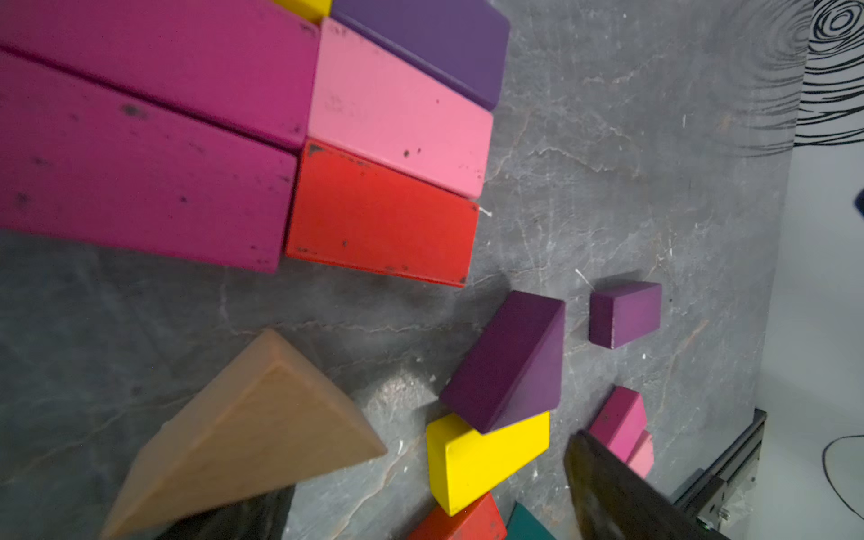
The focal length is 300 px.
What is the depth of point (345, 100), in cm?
8.1
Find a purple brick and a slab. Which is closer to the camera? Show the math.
Purple brick: at (502, 389), depth ≈ 11.0 cm
Slab: at (118, 173), depth ≈ 6.0 cm
Compare the depths: 6.0 < 11.0
Closer to the camera: slab
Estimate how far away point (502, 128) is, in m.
0.131
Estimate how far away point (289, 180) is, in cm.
7.6
